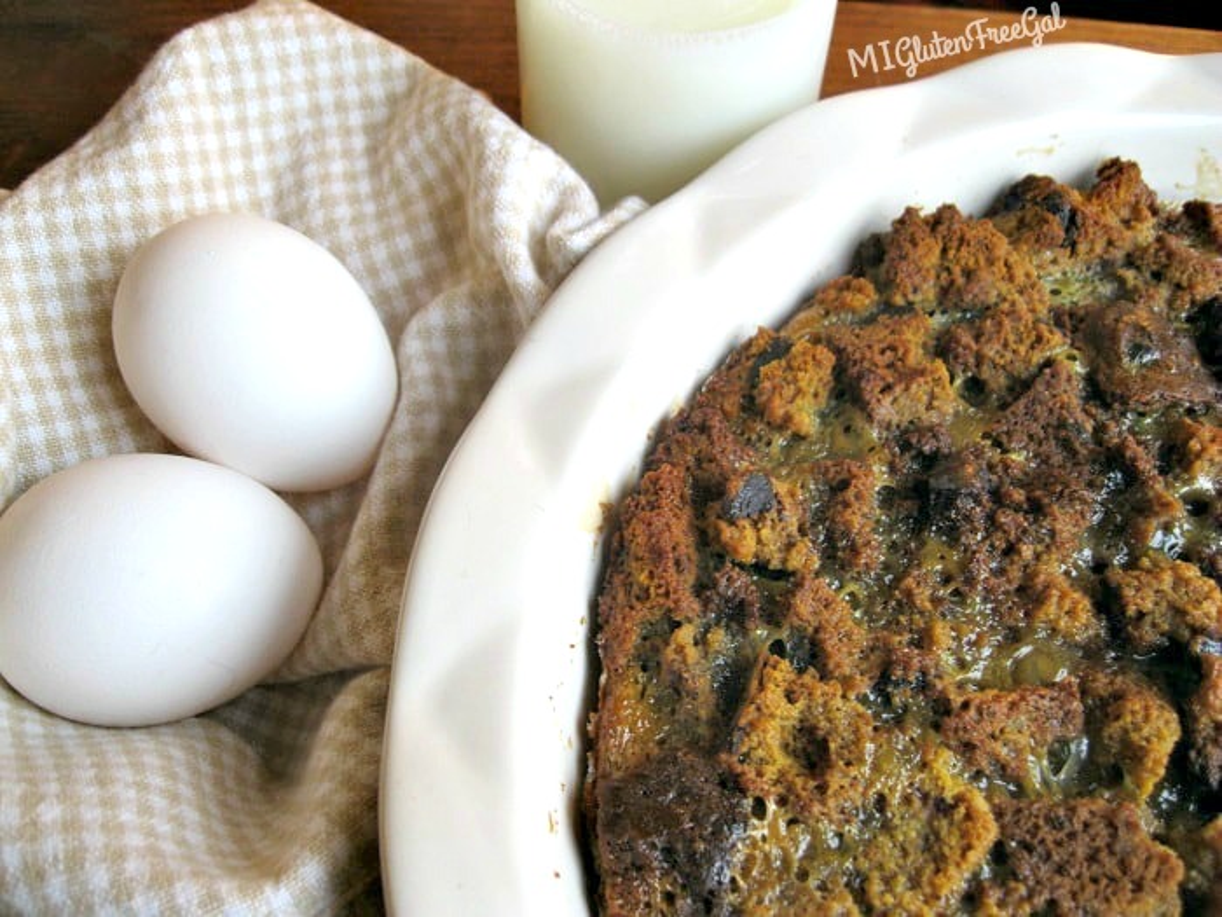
Q1. Let's figure out how wide the white egg at (255, 350) is.
(A) 2.6cm
(B) 4.4cm
A1. (B) 4.4cm

Q2. What's the z-distance of the white egg at (255, 350) from the camera?
(A) 32.8cm
(B) 16.0cm
(C) 7.8cm
(D) 3.8cm
A2. (A) 32.8cm

